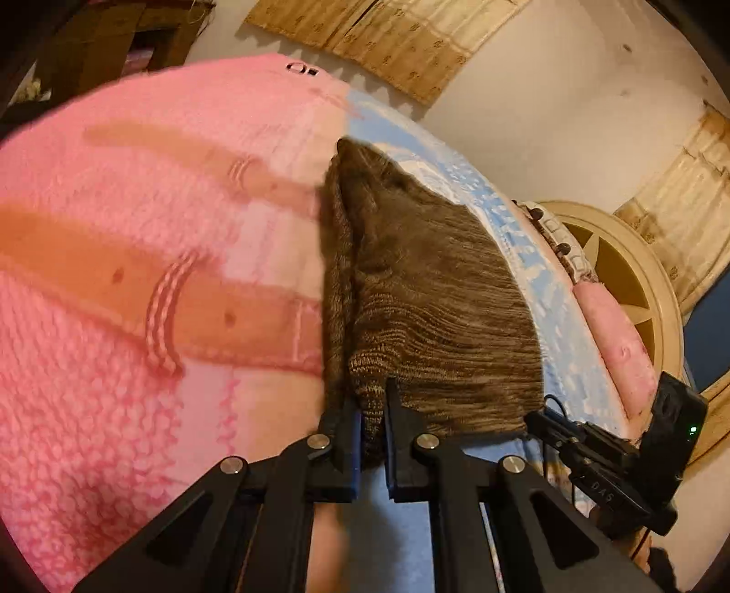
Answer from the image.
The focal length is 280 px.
- the spot at column 252, row 241 camera distance: 13 cm
- the spot at column 355, row 225 or the spot at column 424, row 358 farther away: the spot at column 355, row 225
- spatial distance the spot at column 484, row 421 to the brown striped knit garment near column 434, row 310: 8 cm
- closest to lens, the spot at column 180, row 250 or the brown striped knit garment near column 434, row 310: the spot at column 180, row 250
- nearer of the spot at column 484, row 421 and the spot at column 511, row 209: the spot at column 484, row 421
- the spot at column 550, row 126 camera distance: 159 cm
